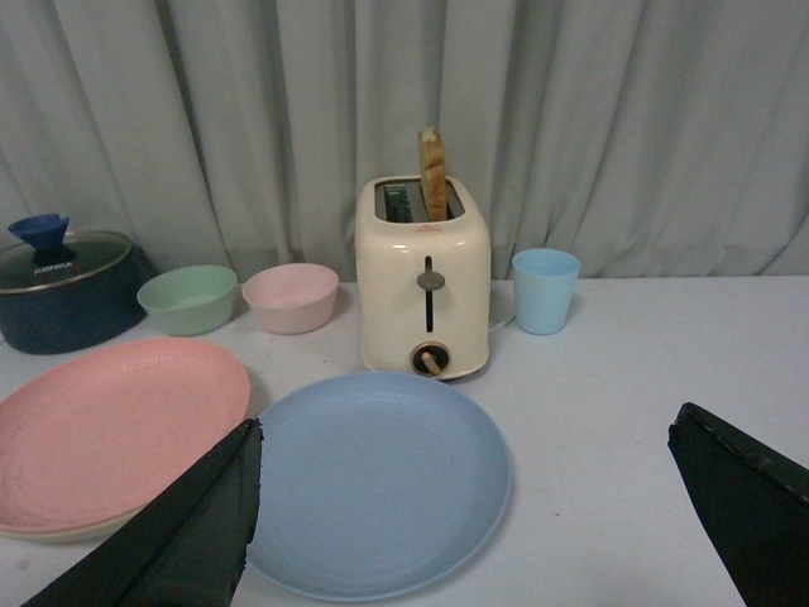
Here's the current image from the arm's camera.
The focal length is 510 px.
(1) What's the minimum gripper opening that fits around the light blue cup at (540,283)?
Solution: 6.4 centimeters
